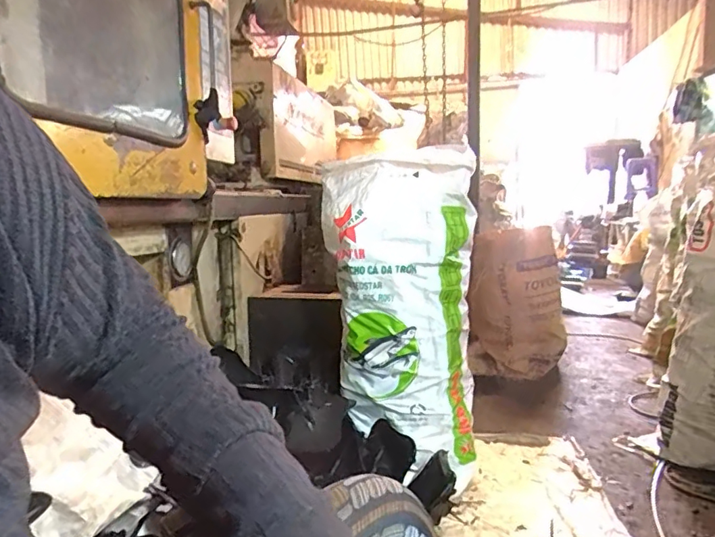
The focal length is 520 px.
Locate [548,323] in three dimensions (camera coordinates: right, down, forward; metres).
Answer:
(0.816, 0.235, 2.206)

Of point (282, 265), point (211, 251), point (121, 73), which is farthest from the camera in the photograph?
point (282, 265)

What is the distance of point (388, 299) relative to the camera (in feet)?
4.198

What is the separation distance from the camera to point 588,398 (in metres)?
2.037

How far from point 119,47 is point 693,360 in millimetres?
1670

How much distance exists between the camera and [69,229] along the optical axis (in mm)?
235

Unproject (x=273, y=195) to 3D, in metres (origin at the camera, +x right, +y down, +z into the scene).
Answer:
(-0.361, -0.312, 2.214)

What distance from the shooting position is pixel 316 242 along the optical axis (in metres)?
2.181

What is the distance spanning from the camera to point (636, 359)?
7.834 feet

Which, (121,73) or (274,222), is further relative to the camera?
(274,222)

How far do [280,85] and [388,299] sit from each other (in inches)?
63.53

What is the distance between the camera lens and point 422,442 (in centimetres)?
132.5

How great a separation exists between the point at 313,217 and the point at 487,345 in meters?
0.966

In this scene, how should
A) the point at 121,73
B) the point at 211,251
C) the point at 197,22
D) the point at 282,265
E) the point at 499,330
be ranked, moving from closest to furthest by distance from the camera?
the point at 121,73 < the point at 197,22 < the point at 211,251 < the point at 282,265 < the point at 499,330

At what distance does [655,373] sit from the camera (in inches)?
84.14

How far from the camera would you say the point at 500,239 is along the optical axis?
2389mm

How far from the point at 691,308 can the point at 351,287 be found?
972 mm

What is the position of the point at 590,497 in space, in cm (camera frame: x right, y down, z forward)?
(57.5, 56.4, 127.2)

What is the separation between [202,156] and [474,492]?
3.697 feet

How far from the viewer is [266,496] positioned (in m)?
0.276

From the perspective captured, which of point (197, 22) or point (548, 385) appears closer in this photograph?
point (197, 22)

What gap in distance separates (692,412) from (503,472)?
52.9cm

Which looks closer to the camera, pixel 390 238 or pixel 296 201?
pixel 390 238
